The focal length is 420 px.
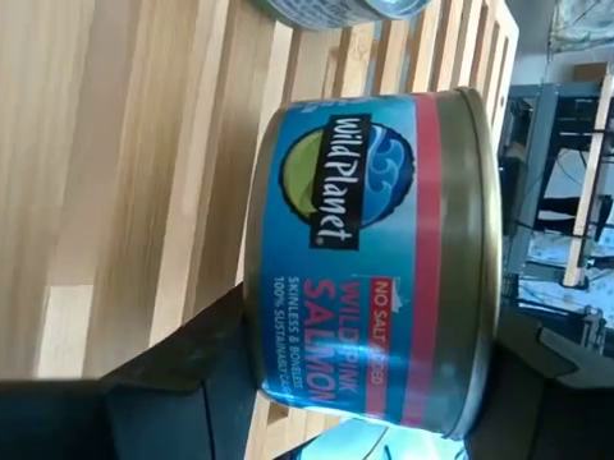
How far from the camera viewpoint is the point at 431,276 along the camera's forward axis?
7.0 centimetres

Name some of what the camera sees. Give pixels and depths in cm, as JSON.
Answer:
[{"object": "blue-labelled salmon can", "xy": [362, 243], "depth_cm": 7.2}, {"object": "slats", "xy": [260, 104], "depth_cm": 13.0}]

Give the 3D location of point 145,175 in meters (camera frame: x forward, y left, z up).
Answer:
(0.104, 0.041, 0.014)

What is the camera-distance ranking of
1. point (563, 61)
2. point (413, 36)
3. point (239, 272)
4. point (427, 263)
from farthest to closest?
1. point (563, 61)
2. point (413, 36)
3. point (239, 272)
4. point (427, 263)

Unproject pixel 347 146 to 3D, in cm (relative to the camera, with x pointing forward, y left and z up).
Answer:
(7.6, -0.7, 1.5)

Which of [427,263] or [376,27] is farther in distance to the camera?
[376,27]

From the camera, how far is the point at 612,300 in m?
2.734

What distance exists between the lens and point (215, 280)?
0.127m

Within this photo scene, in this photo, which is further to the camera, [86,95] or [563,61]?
[563,61]

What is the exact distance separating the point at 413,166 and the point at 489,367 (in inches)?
1.46

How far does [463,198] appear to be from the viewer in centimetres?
7.0

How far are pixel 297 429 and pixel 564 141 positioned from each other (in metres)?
3.214

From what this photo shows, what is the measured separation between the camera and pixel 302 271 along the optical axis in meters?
0.074

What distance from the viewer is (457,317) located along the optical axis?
0.230 feet

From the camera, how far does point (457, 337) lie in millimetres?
71

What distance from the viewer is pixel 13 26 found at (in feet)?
0.253

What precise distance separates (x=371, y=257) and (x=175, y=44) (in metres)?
0.076
